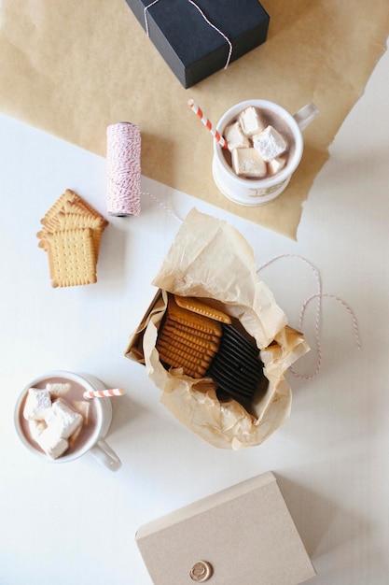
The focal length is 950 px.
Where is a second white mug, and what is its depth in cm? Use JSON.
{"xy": [266, 183], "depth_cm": 101.6}
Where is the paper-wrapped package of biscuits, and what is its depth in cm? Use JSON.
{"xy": [216, 337], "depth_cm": 103.2}
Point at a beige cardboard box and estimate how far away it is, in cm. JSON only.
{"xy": [228, 539], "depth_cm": 101.6}
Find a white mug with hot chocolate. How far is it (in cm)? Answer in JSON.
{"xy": [65, 419], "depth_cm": 101.3}
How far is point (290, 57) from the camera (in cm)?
111.5
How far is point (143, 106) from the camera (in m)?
1.116
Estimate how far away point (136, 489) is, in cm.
110.0
